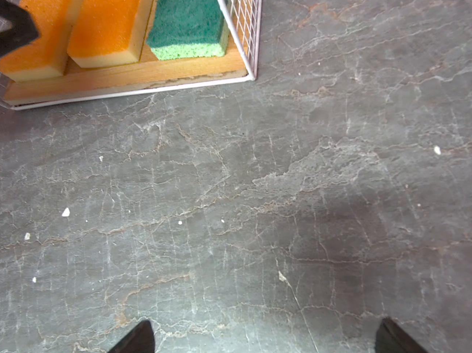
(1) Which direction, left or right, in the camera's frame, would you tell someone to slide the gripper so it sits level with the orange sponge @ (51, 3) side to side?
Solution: Left.
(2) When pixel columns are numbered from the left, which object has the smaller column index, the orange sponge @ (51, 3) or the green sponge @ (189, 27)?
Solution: The orange sponge.
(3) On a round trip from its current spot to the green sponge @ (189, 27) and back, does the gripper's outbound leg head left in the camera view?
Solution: Yes.
